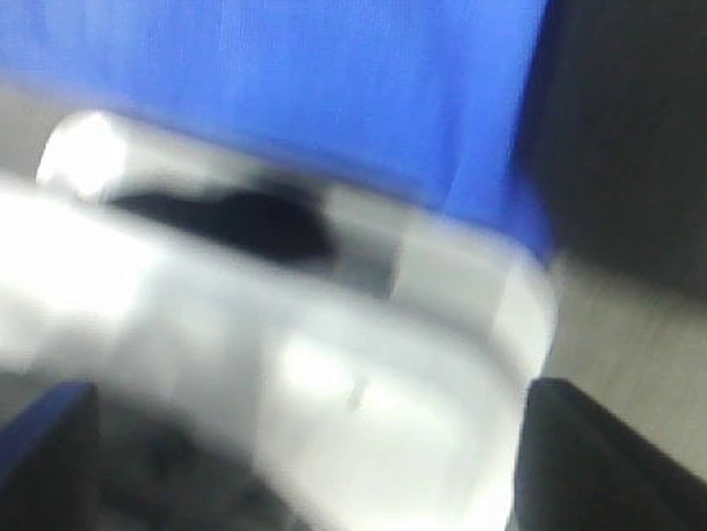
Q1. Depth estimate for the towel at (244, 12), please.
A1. That's 0.259 meters.

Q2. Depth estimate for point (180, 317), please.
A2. That's 0.545 meters.

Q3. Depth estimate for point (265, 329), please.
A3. That's 0.529 meters.

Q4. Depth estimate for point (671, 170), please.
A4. That's 0.239 meters.

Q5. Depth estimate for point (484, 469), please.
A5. That's 0.504 meters.

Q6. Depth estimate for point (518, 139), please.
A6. That's 0.248 meters.

